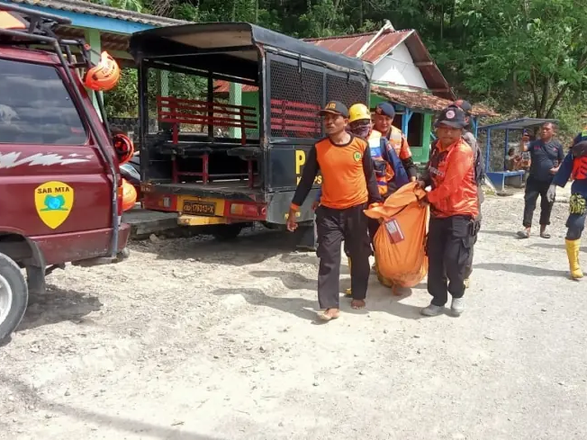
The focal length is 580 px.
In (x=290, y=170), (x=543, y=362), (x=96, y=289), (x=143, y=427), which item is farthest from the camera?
(x=290, y=170)

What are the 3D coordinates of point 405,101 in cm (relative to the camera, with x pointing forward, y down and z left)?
(1501, -313, -295)

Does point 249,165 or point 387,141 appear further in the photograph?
point 249,165

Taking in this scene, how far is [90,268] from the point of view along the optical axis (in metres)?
5.88

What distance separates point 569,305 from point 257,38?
3.91 meters

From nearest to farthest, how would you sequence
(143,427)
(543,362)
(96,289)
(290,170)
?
(143,427)
(543,362)
(96,289)
(290,170)

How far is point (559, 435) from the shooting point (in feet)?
9.72

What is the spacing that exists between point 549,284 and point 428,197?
2109 millimetres

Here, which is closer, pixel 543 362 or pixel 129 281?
pixel 543 362

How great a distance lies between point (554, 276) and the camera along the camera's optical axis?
630cm

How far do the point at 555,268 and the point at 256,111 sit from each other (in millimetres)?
4647

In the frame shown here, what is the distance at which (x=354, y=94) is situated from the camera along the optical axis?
7531mm

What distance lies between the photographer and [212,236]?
8205 millimetres

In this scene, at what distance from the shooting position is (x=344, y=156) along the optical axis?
456cm

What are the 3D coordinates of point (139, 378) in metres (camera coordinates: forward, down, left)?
(3.64, 0.99, 0.95)

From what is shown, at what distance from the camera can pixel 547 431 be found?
9.82 ft

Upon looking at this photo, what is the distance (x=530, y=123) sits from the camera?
653 inches

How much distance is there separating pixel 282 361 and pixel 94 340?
4.27ft

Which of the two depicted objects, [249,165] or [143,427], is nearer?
[143,427]

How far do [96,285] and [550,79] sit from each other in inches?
803

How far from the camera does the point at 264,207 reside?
6.04m

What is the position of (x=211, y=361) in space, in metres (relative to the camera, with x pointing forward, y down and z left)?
(3.90, 0.95, 0.55)

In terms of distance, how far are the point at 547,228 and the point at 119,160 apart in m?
7.66
